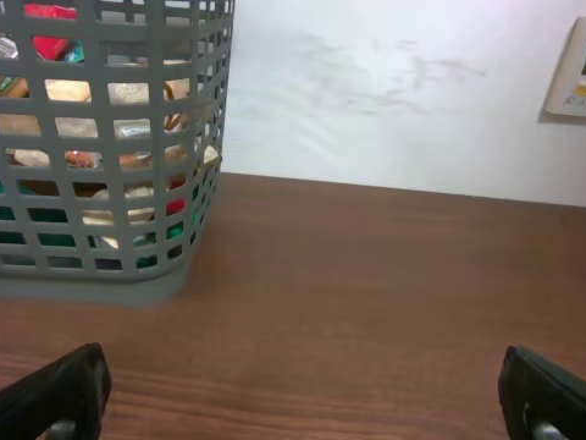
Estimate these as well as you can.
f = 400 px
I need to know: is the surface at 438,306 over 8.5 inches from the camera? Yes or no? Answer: Yes
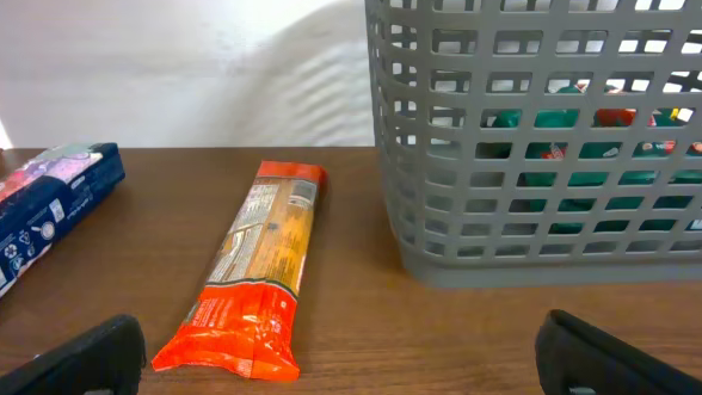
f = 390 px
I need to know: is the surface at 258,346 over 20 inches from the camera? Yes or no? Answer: No
